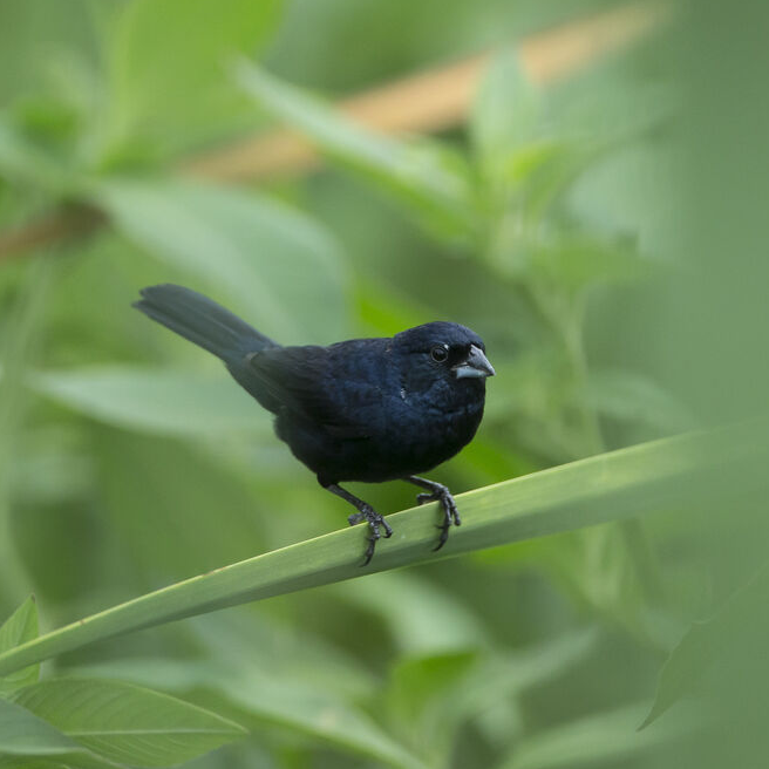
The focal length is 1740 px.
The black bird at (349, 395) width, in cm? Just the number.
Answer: 3.8
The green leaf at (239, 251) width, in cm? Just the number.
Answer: 3.9
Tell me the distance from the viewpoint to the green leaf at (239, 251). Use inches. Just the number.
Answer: 25.0
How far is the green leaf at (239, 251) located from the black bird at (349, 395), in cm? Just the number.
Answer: 22.5
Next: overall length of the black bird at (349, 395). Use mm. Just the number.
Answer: 87
